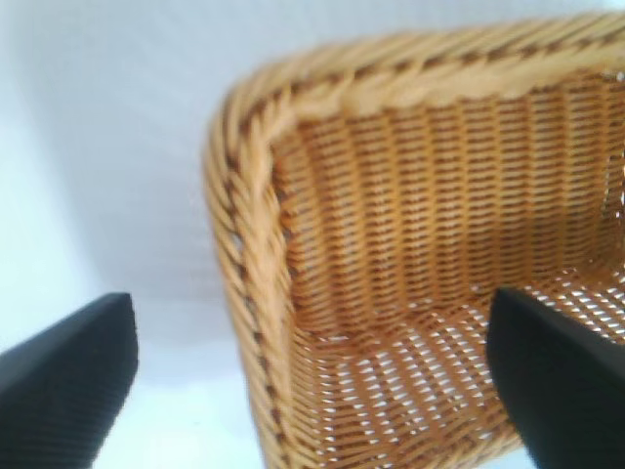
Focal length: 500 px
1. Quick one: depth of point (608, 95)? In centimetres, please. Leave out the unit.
28.6
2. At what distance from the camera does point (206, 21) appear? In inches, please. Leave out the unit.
9.1
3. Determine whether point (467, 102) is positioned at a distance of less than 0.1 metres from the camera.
No
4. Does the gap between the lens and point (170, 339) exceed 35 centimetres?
No
